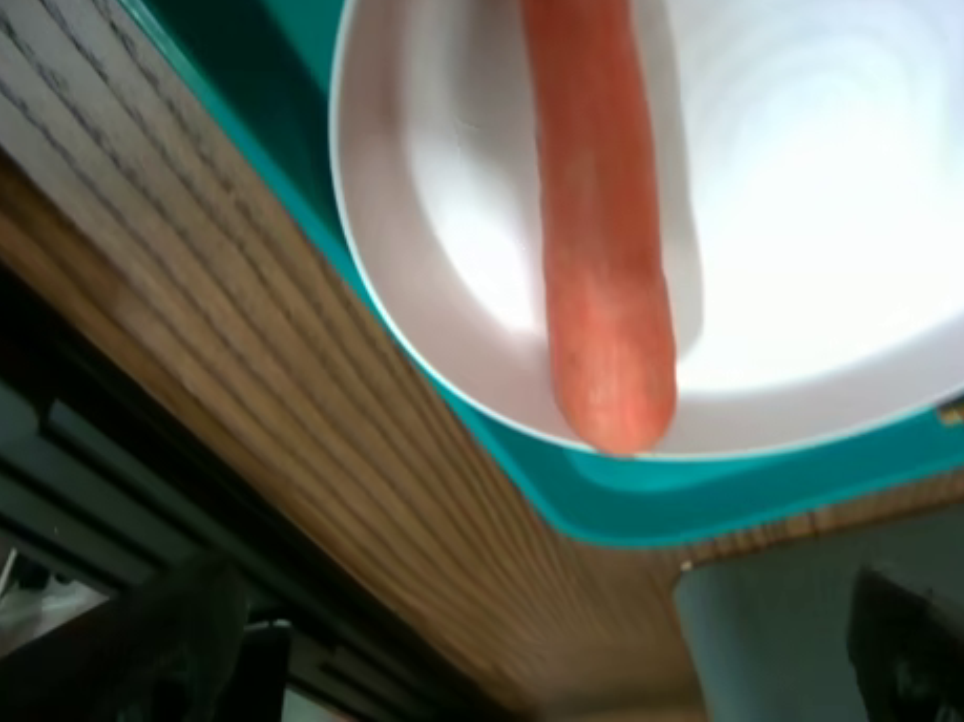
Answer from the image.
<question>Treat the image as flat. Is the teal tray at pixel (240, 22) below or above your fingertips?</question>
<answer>Above.</answer>
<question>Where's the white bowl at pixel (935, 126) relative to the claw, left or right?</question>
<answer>Right.</answer>
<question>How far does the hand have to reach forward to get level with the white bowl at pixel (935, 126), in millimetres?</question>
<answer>About 84 millimetres.</answer>
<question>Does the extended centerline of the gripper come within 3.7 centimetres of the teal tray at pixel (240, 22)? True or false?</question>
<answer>False.</answer>
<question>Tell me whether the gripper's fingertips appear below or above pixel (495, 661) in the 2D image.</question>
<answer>Above.</answer>
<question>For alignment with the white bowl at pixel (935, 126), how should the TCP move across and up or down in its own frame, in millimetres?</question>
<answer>Right by 86 millimetres, up by 50 millimetres.</answer>
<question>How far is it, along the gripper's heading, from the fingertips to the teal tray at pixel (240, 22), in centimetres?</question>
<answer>About 5.2 centimetres.</answer>
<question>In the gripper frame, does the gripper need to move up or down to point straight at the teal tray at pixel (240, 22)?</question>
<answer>Up.</answer>
